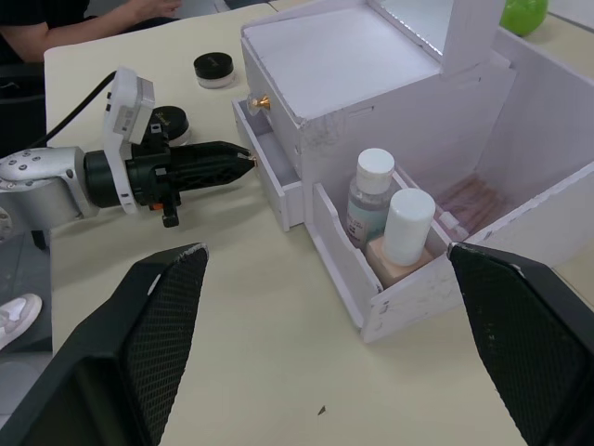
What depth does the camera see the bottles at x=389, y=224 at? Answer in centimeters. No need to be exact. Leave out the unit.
21
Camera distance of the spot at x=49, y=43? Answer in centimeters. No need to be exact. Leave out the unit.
85
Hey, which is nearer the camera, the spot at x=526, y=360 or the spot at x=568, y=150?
spot at x=526, y=360
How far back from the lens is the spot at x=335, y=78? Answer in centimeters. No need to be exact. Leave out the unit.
27
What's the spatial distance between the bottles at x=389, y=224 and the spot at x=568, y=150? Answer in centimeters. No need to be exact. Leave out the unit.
15
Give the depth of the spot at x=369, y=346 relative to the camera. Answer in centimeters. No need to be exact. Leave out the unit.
27
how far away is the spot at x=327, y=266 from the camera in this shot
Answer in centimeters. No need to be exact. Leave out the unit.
30
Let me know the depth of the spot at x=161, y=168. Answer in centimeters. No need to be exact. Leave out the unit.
30
